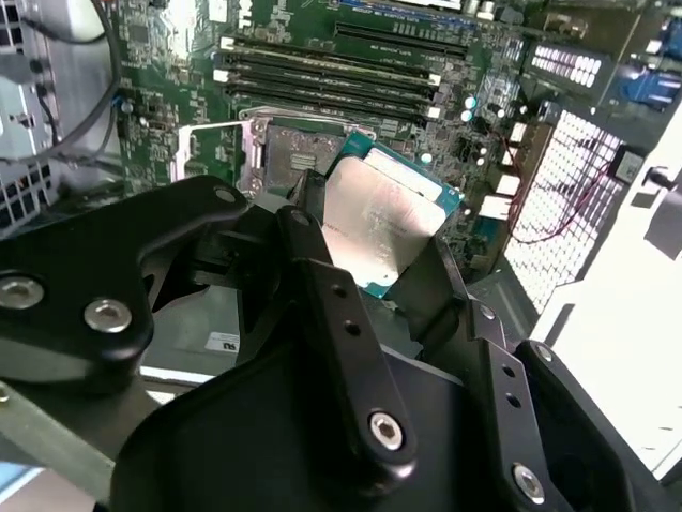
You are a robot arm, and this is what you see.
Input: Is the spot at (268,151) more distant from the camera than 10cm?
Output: Yes.
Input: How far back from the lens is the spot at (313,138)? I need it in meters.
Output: Around 0.320m.
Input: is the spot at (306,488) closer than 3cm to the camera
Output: No.
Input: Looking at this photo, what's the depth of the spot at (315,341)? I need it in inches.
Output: Around 3.1in.
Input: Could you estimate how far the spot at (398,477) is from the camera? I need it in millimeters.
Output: Around 60mm.
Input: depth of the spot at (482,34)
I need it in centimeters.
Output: Around 28.3cm.
